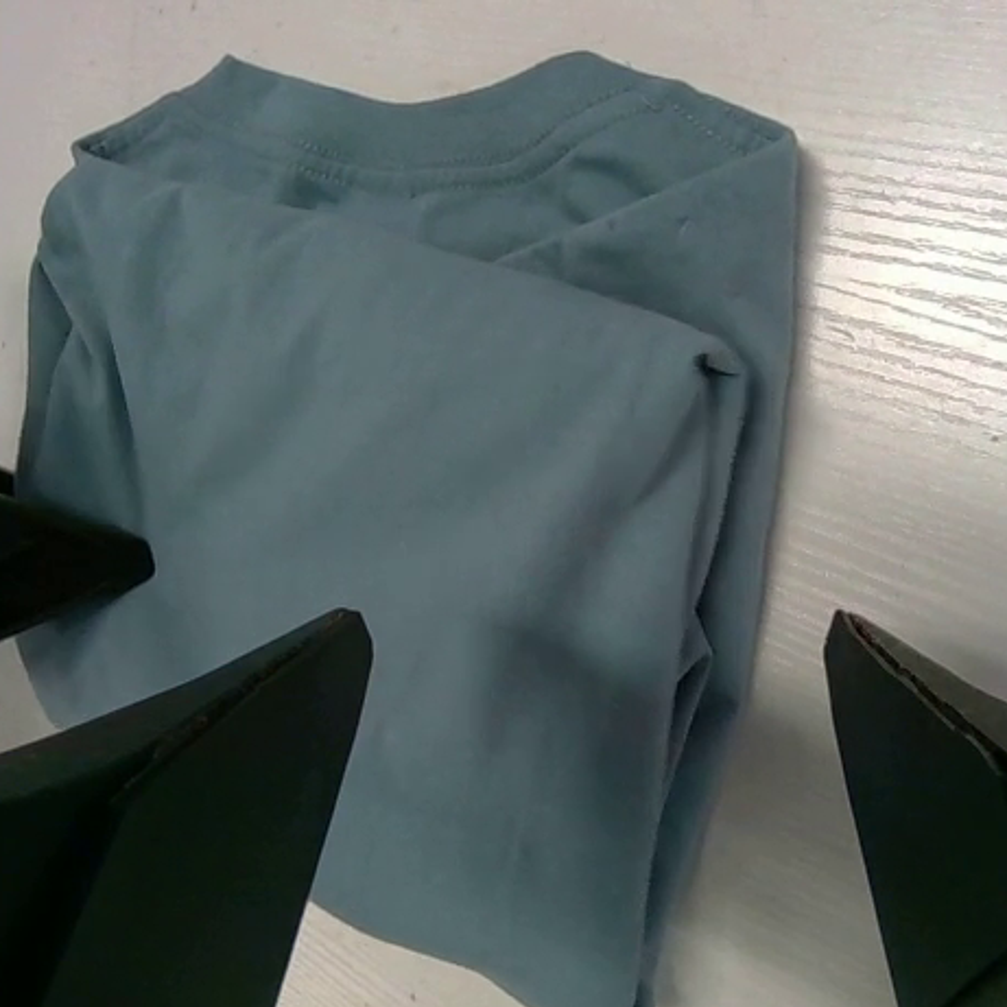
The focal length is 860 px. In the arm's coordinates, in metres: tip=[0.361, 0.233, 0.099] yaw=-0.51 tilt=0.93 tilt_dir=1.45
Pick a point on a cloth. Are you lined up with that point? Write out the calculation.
Cloth: at (429, 365)
Where the gripper would land if lowered straight down: (745, 588)
Offset right in the image ≈ -0.089 m
Offset up in the image ≈ 0.059 m
Image right, in the arm's axes = (cos(yaw), sin(yaw)) = (cos(-0.51), sin(-0.51)) = (0.873, -0.488)
Image up, in the arm's axes = (-sin(yaw), cos(yaw)) = (0.488, 0.873)
Move = offset right * image right + offset up * image up = -0.089 * (0.873, -0.488) + 0.059 * (0.488, 0.873) = (-0.049, 0.095) m
Goal = tip + move = (0.361, 0.233) + (-0.049, 0.095) = (0.312, 0.328) m
Distance to move = sqrt((-0.049)^2 + 0.095^2) = 0.107 m
Lined up (within 0.02 m)? 0.107 >= 0.02, so no
